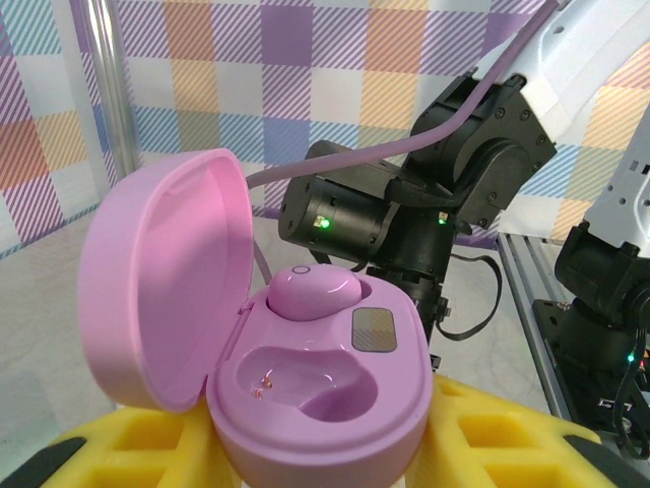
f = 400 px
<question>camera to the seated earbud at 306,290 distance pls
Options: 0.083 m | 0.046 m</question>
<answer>0.083 m</answer>
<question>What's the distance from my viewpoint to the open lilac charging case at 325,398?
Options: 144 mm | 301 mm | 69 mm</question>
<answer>69 mm</answer>
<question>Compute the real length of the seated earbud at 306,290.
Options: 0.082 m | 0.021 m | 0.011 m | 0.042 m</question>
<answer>0.021 m</answer>
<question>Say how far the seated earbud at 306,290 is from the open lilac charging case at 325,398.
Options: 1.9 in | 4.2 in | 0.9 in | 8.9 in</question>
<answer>0.9 in</answer>
